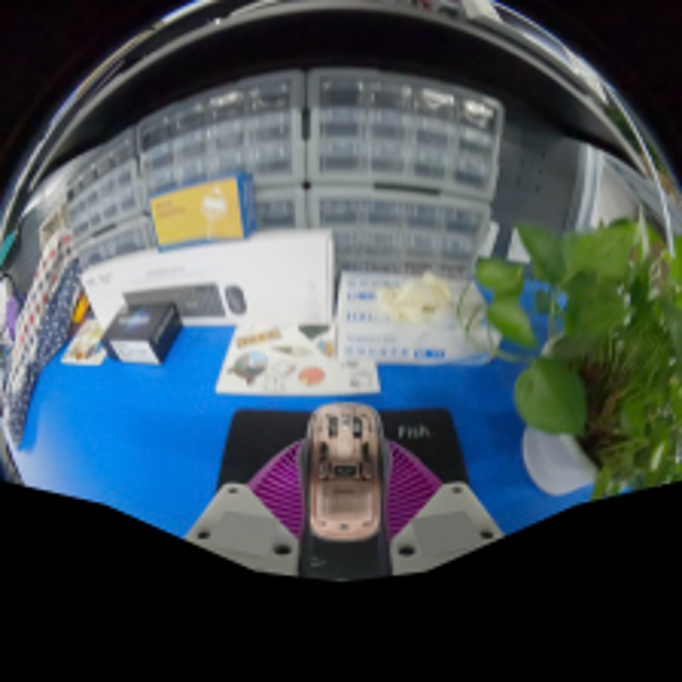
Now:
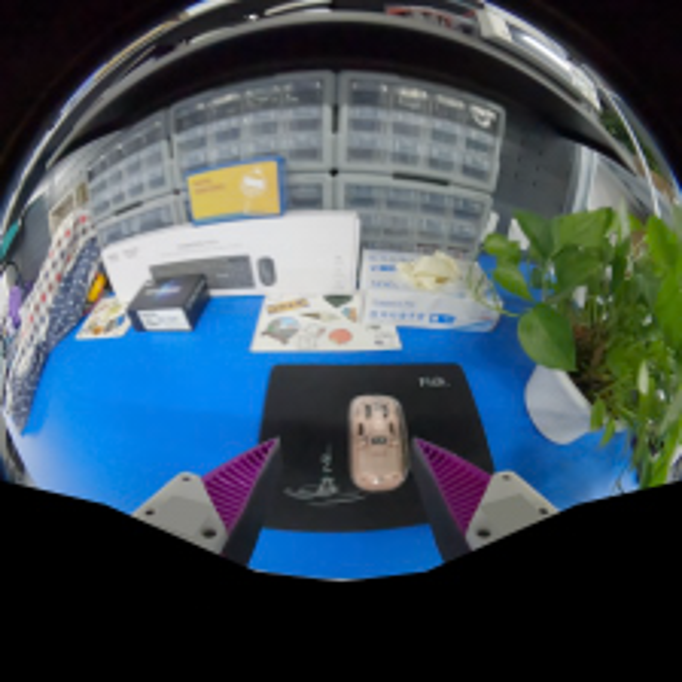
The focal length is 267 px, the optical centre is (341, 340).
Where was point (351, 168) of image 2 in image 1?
[326, 180]
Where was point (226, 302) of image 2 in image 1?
[197, 333]
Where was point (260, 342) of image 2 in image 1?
[225, 381]
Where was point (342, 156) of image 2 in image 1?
[315, 167]
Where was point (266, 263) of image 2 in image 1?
[234, 291]
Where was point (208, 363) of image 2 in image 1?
[173, 402]
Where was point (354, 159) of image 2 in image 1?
[329, 170]
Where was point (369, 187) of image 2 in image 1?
[347, 201]
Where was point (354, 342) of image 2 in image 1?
[327, 383]
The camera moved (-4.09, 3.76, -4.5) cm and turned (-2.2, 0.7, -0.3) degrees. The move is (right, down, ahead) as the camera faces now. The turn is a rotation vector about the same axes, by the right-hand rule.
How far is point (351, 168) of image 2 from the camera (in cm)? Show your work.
In image 1: (326, 180)
Lens distortion: too large to triangulate
Depth by eye ≈ 35.8 cm
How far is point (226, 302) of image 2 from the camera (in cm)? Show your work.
In image 1: (197, 333)
Lens distortion: too large to triangulate
Depth by eye ≈ 44.5 cm
